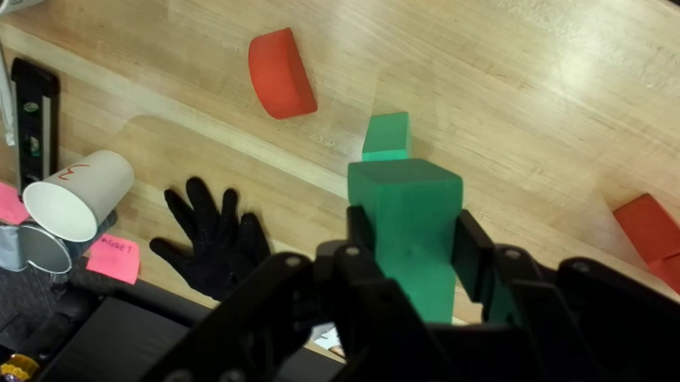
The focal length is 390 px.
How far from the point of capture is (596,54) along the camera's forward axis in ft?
1.04

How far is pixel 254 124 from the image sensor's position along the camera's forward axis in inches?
16.16

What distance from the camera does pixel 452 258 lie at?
163 mm

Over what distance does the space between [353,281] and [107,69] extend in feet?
1.36

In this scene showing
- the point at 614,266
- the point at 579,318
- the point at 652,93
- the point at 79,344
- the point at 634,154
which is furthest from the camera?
the point at 79,344

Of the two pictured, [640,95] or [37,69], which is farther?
[37,69]

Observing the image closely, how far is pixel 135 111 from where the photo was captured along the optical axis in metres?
0.43

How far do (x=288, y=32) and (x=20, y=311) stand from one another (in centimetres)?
298.3

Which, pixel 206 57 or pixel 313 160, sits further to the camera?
pixel 313 160

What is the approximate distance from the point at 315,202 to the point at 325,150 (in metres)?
0.07

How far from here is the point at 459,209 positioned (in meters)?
0.15

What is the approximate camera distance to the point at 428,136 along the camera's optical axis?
383 mm

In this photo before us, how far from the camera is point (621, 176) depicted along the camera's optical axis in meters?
0.37

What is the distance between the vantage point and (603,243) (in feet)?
1.38

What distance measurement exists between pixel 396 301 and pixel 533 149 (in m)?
0.33

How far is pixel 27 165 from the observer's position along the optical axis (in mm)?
475

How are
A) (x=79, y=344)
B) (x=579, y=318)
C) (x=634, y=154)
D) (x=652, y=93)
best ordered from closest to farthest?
1. (x=579, y=318)
2. (x=652, y=93)
3. (x=634, y=154)
4. (x=79, y=344)

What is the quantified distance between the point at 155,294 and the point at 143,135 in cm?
217.8

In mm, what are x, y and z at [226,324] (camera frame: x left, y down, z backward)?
(27, 31, -90)

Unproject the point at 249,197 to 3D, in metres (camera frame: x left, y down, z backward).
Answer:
(0.109, 0.007, -0.469)

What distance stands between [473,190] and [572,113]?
11.4cm

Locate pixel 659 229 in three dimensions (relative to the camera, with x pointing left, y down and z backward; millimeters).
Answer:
(-281, 34, -344)

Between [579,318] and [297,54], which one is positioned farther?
[297,54]
